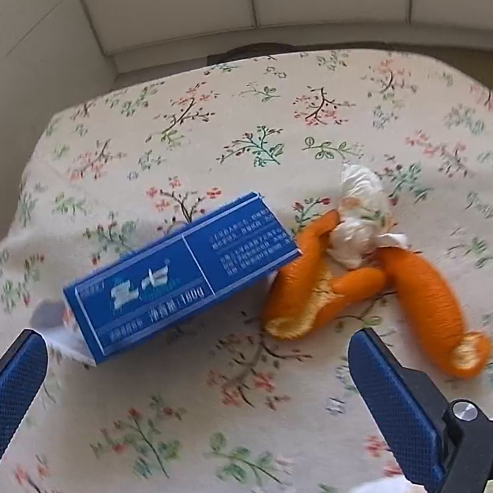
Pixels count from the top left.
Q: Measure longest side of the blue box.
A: It's 10.7 cm long.
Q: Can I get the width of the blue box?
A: The blue box: about 3.8 cm.
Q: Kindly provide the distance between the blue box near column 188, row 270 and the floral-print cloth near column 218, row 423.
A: That's roughly 8.4 cm.
